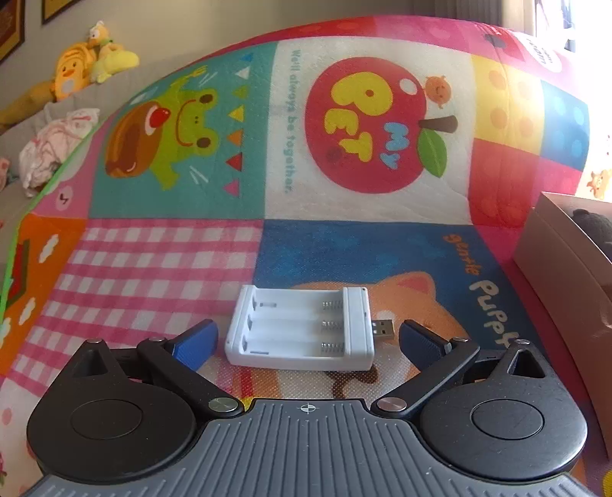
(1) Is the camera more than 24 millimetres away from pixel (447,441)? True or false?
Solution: true
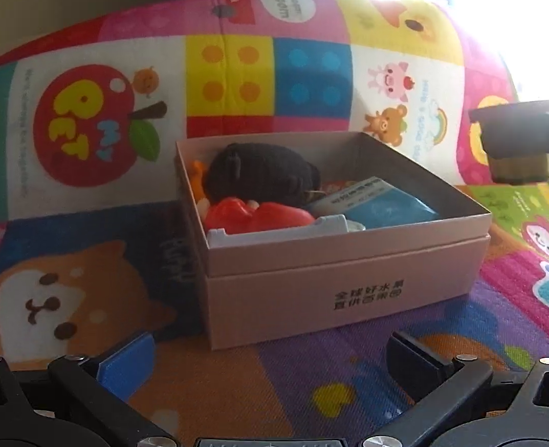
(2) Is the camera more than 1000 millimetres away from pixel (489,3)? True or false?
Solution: true
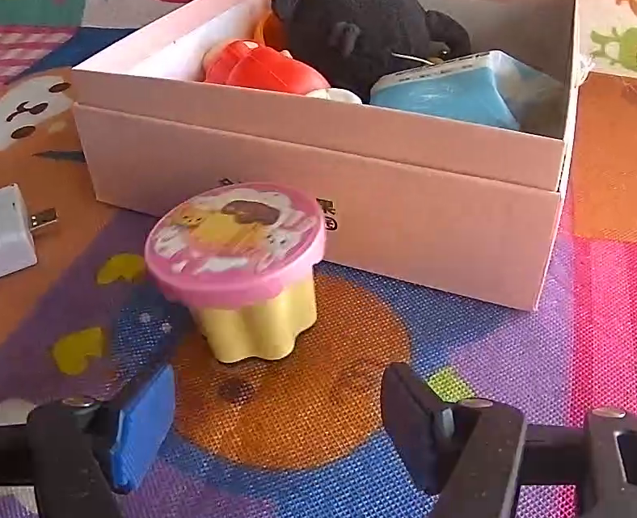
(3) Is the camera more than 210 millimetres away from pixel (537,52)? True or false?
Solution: true
